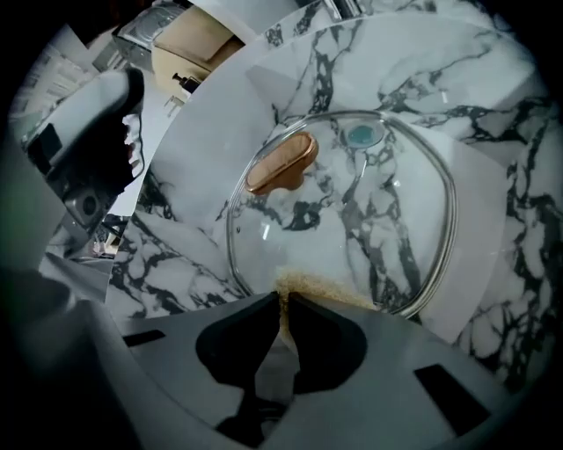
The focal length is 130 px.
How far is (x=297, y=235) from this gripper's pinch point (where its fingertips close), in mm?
69

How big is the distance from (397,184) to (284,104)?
25.5 cm

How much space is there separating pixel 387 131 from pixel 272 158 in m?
0.154

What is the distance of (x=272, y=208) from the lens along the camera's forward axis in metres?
0.190

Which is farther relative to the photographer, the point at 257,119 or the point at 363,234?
the point at 257,119

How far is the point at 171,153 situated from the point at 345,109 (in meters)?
0.286

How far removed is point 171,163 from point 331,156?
0.254 m

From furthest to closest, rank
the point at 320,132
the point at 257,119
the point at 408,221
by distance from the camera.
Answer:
the point at 257,119, the point at 320,132, the point at 408,221

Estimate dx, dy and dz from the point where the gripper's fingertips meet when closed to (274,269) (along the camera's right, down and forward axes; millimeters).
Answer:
(-5, -1, 53)

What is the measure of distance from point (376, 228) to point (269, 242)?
125 millimetres

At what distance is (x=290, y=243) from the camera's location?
0.516 ft

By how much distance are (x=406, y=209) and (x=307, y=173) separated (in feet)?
0.410

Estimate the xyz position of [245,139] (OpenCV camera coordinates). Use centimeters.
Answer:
(-8.0, -18.2, 23.8)

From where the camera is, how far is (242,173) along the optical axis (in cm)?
27.1

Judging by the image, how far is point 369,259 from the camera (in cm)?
10.6

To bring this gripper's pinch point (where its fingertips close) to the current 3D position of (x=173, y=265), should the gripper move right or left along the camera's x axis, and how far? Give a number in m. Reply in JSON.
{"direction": "left", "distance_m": 0.132}

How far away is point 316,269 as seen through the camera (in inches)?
5.17

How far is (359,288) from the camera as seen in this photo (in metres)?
0.107

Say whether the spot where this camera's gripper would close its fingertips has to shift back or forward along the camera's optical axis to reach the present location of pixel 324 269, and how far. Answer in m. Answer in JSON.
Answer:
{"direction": "forward", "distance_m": 0.021}

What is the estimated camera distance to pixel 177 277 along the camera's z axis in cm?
12.4

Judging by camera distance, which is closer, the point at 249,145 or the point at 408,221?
the point at 408,221

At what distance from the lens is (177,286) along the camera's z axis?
0.372ft

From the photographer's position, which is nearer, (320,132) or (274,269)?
(274,269)

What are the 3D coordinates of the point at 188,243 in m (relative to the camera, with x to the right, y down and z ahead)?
(-0.161, 0.026, 0.193)

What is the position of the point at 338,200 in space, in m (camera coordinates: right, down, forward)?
(0.059, -0.029, 0.138)

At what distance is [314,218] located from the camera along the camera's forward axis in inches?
5.84

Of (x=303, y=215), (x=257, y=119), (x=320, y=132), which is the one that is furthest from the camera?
(x=257, y=119)
